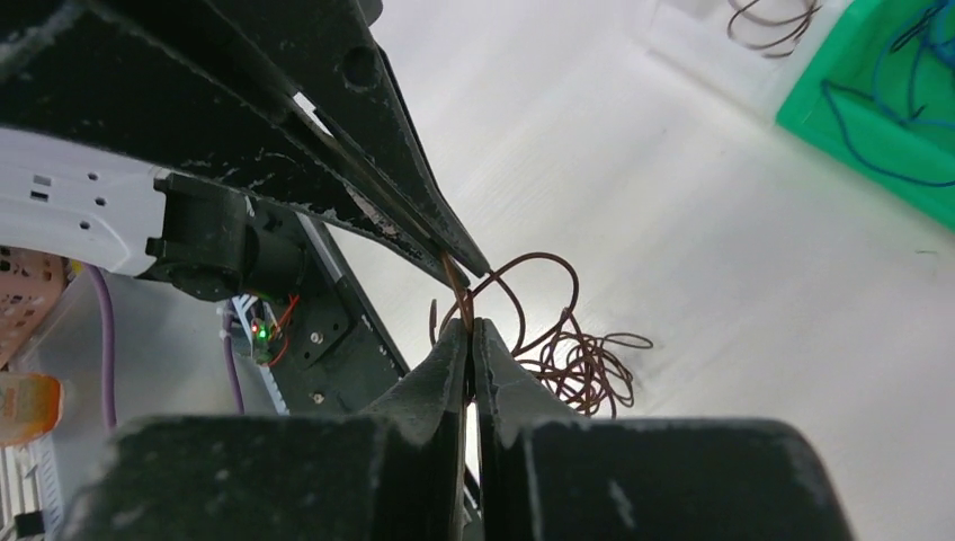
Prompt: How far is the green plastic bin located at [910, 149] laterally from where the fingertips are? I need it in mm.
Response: 222 millimeters right

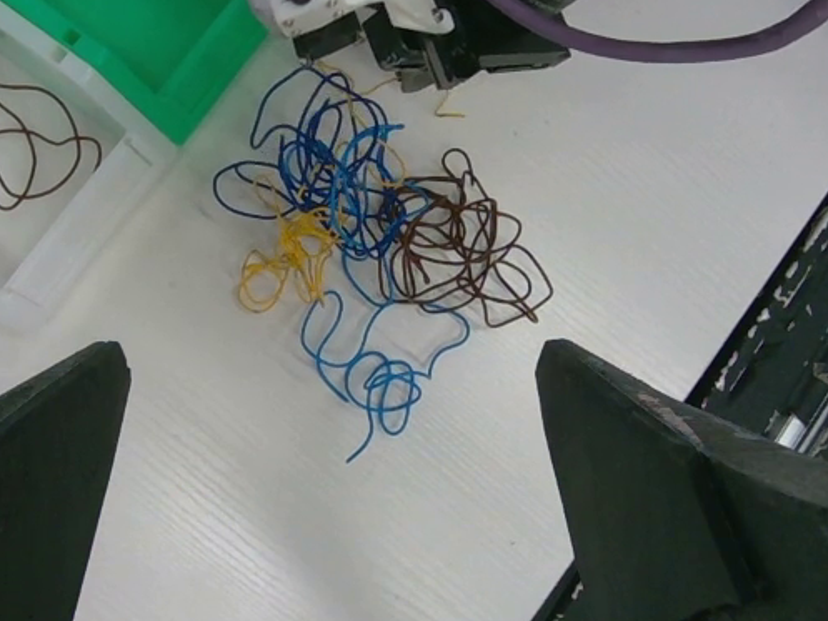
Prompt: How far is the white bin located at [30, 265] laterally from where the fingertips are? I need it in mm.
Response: 147 millimeters left

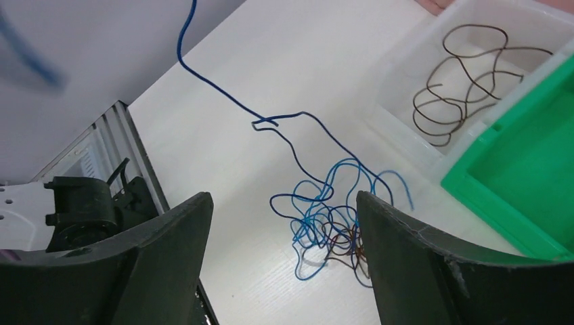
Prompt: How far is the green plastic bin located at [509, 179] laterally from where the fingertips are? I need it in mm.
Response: 233 millimeters right

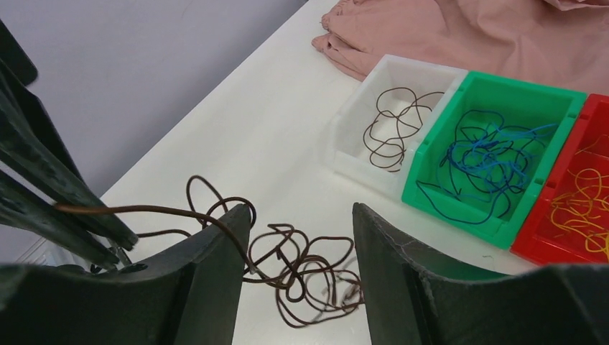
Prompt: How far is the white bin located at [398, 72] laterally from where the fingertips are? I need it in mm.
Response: 141 millimeters right

